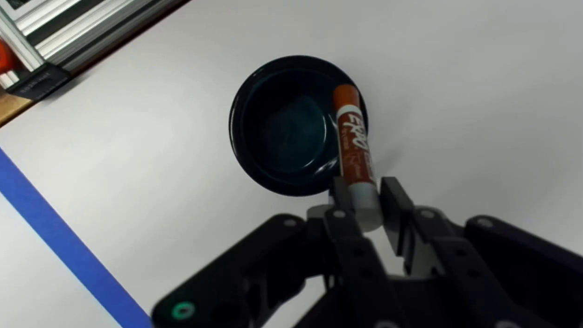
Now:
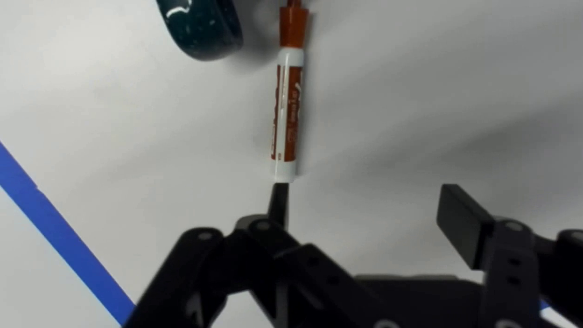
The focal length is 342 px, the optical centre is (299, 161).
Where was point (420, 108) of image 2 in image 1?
[421, 201]
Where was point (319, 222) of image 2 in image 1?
hidden
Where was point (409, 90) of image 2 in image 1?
[411, 192]
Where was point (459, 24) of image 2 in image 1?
[429, 147]
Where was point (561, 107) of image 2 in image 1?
[506, 182]
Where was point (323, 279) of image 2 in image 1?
on the gripper
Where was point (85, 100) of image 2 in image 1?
[195, 246]
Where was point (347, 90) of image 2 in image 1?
hidden
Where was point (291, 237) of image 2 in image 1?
on the gripper
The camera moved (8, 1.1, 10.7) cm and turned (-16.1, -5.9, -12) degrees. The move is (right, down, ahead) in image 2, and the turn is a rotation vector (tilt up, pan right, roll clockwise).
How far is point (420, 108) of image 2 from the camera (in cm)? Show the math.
Match in image 1: (421, 201)
Lens distortion: small
Without the rotation = (421, 201) rotated by (16.1, 5.9, 12) degrees = (460, 134)
Parallax in x = 460 - 420 = 40 px
Pixels from centre = 460 - 299 = 161 px
Depth = (focal length * move right - pixels from centre * move ahead) / parallax = (342 * 8 - 161 * 10.7) / 40 = (2736 - 1722.7) / 40 = 1013.3 / 40 = 25.3 cm
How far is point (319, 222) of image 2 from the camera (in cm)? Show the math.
Match in image 1: hidden, so can't triangulate
Estimated depth ~ 28.1 cm
